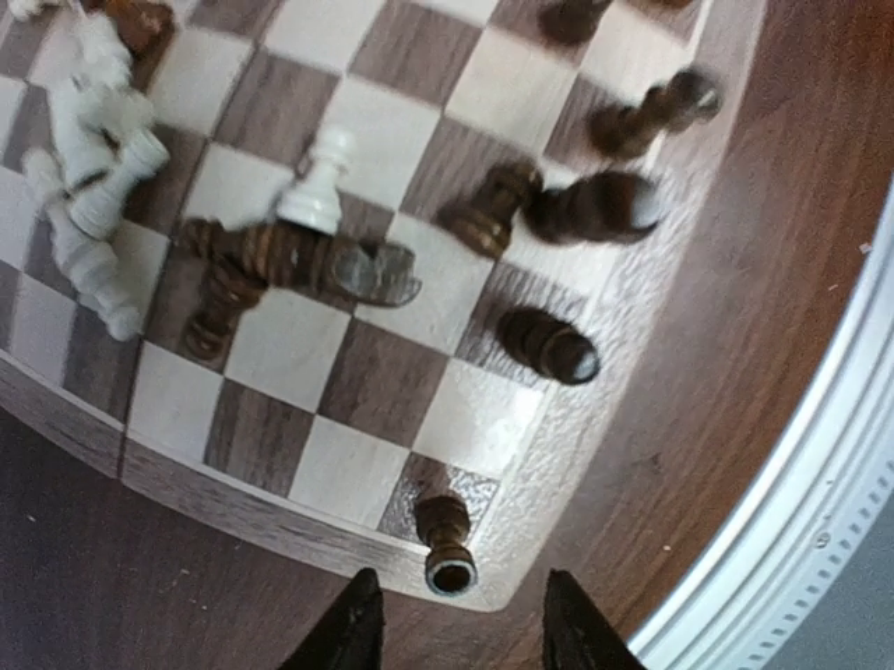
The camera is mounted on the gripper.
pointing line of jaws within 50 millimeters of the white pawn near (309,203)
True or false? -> False.
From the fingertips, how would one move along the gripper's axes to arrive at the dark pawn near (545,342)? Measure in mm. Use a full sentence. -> The gripper-frame move from the fingertips to the dark pawn near (545,342) is 17 millimeters to the right, 46 millimeters up and 30 millimeters forward.
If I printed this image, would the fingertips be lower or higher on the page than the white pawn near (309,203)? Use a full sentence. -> The fingertips are lower in the image.
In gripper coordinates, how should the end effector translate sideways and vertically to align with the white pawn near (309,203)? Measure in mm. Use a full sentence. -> To line the gripper up with the white pawn near (309,203) in its own frame, it should move 38 millimeters to the left and 75 millimeters up.
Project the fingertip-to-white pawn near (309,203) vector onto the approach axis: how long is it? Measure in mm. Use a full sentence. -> Only counting the approach direction, the white pawn near (309,203) is forward of the fingertip plane by 47 millimeters.
